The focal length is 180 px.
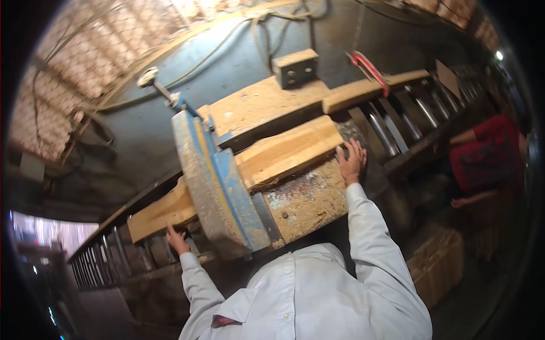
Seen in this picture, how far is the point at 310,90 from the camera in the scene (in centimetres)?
69.8

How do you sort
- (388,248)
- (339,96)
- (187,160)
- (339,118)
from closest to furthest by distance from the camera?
(388,248)
(187,160)
(339,96)
(339,118)

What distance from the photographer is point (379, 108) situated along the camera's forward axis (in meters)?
0.709

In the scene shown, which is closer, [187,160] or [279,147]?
[187,160]

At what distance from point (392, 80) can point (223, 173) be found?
831 mm

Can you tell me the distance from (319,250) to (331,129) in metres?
0.442

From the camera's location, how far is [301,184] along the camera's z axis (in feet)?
2.059

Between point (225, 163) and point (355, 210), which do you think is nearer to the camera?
point (355, 210)

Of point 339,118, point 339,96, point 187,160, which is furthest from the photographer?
point 339,118

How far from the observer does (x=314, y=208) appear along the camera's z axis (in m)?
0.605

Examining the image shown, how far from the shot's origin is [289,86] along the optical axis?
2.253 feet

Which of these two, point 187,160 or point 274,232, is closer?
point 187,160

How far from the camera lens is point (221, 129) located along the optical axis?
705mm

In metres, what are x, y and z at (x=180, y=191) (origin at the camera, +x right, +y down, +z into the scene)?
(-0.358, 0.071, 0.615)

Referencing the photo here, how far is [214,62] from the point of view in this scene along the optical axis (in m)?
0.720

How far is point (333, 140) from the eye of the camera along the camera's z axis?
1.973 ft

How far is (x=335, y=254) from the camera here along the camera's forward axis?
0.552m

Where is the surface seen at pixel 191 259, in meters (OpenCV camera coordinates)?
(-0.272, 0.292, 0.495)

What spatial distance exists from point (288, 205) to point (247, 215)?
0.149 metres

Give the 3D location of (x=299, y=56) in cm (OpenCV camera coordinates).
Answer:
(11.0, -46.0, 57.0)

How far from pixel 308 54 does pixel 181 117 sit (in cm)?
52.2

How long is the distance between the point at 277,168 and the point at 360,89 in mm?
465

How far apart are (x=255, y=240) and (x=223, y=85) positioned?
87.7 cm
